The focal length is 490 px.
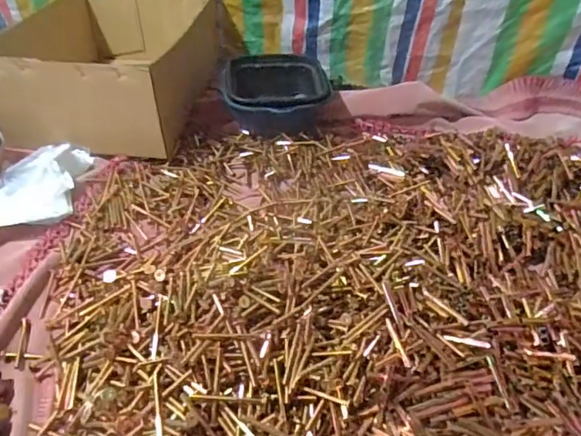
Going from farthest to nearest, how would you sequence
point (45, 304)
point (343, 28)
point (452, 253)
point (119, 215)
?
1. point (343, 28)
2. point (119, 215)
3. point (452, 253)
4. point (45, 304)

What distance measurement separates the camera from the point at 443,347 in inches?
20.12

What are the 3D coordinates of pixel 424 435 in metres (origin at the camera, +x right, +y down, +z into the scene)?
(0.127, 0.206, 0.466)

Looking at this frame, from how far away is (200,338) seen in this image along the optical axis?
1.562 feet

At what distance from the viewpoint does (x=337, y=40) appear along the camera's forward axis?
0.993 meters

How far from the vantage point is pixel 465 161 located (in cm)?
79.6

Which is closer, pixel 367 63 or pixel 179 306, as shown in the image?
pixel 179 306

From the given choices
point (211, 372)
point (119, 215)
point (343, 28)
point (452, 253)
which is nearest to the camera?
point (211, 372)

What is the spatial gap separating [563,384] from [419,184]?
0.340 meters

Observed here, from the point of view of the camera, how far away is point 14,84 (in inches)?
28.76

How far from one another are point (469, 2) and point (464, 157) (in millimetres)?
325

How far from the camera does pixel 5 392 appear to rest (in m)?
0.490

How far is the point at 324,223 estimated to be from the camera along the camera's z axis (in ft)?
2.216

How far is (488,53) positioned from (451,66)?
7.6cm

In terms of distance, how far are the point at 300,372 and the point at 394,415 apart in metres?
0.099

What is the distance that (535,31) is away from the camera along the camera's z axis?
3.072 feet

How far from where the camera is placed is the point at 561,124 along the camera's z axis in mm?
1003

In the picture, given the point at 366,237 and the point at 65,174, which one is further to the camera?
the point at 65,174

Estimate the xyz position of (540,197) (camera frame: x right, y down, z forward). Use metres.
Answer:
(0.378, -0.031, 0.743)

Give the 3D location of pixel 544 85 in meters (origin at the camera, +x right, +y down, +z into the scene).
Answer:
(0.511, -0.267, 0.989)

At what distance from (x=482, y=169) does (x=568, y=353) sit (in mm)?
345

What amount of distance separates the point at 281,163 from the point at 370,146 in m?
0.150

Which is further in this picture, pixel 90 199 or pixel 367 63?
pixel 367 63
